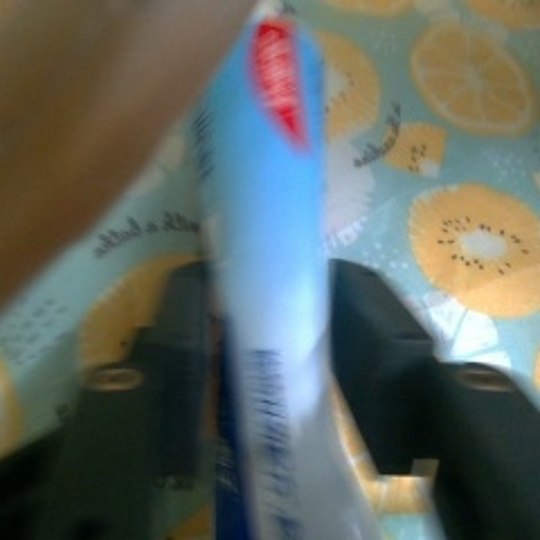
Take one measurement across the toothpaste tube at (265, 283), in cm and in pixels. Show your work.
Actual size ≈ 2.0 cm
Edge pixels: (216, 290), (328, 276)
Apparent size = √((328 - 216)² + (290 - 276)²) = 113 px
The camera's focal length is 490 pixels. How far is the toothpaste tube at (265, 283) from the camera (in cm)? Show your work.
Distance = focal length · actual size / apparent size = 490 · 2.0 / 113 = 8.7 cm
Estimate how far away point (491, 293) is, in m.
0.142
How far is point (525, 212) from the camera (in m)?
0.156
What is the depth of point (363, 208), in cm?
14.5
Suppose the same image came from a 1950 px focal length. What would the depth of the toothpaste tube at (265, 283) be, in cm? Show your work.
Distance = focal length · actual size / apparent size = 1950 · 2.0 / 113 = 34.5 cm
